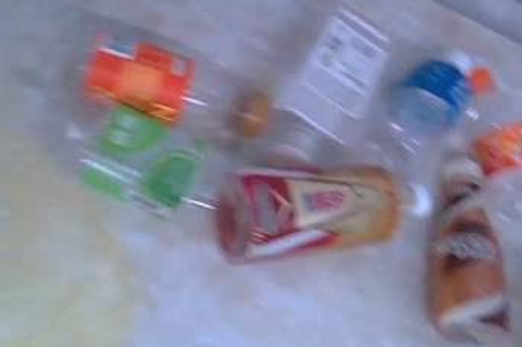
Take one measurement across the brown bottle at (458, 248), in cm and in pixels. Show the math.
Actual size: about 5.6 cm
Edges: (431, 250), (500, 246)
Size in the image = sqrt((500 - 431)^2 + (250 - 246)^2) = 69 px
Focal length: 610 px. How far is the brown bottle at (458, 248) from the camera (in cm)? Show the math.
Depth = focal length * actual size / size in the image = 610 * 5.6 / 69 = 49.5 cm
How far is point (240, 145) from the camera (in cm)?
51.7
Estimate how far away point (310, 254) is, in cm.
50.6
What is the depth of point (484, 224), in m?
0.522
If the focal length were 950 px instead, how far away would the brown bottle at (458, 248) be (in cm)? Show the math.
Depth = focal length * actual size / size in the image = 950 * 5.6 / 69 = 77.1 cm
